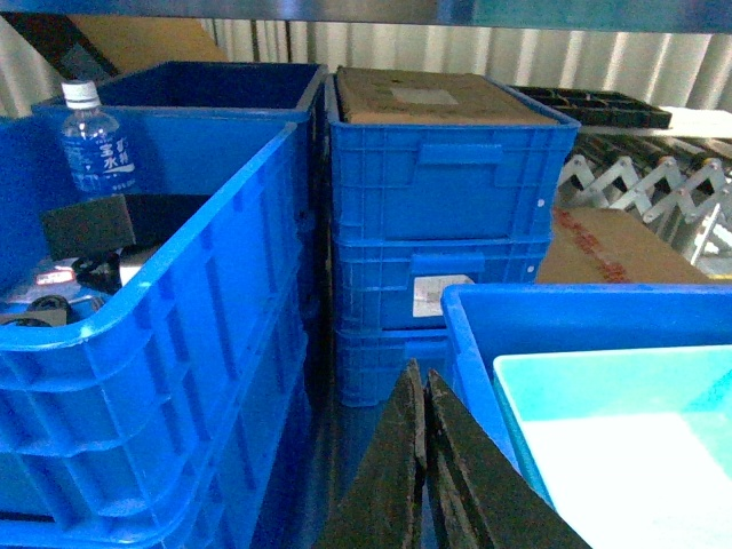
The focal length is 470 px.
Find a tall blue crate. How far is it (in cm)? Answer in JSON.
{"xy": [116, 397], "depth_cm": 23.3}
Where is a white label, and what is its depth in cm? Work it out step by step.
Position in the image: (415, 96)
Opposite edges: (393, 95), (453, 98)
Span in the image = √((453 − 393)² + (98 − 95)²) = 60 px
Actual span ≈ 9.6 cm
Distance = focal length × actual span ÷ span in the image = 470 × 9.6 ÷ 60 = 75.2 cm
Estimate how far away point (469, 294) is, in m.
0.495
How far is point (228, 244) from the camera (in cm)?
36.1
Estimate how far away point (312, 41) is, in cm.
149.8
